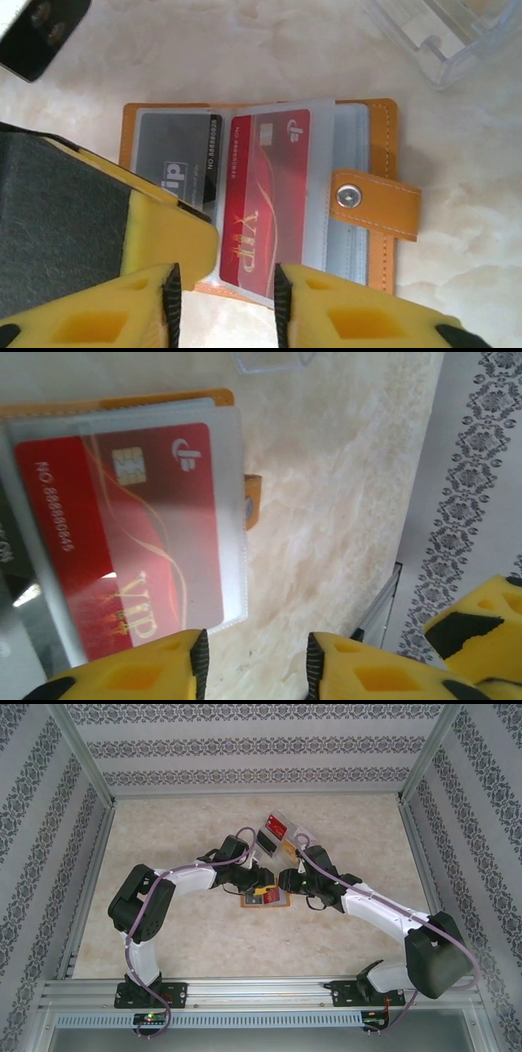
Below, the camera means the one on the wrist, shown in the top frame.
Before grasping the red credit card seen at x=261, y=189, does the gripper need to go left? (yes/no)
No
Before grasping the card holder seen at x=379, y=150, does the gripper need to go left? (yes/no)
No
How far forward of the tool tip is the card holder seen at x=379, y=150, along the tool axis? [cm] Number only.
9.0
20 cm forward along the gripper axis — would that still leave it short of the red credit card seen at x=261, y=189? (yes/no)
No
